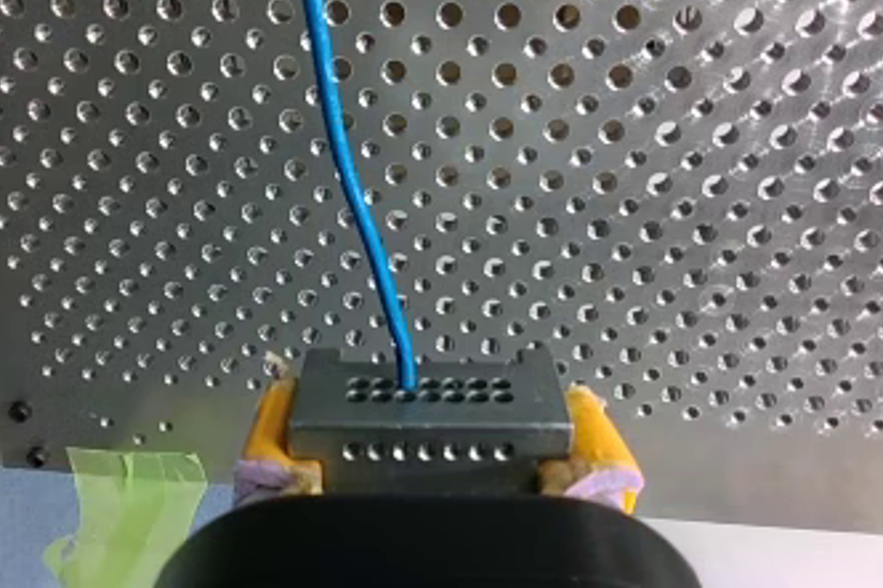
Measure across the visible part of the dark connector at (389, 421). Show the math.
True size ~ 4.1 cm
Opposite edges: (285, 421), (570, 421)
Size in the image = 570 - 285 = 285 px
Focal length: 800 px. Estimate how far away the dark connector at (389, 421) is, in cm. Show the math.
Distance from the camera = focal length * true size / size in the image = 800 * 4.1 / 285 = 11.5 cm
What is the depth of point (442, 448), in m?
0.114
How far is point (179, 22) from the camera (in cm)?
28.7
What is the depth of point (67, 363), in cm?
37.8
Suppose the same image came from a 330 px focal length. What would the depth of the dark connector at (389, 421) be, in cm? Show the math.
Distance from the camera = focal length * true size / size in the image = 330 * 4.1 / 285 = 4.7 cm
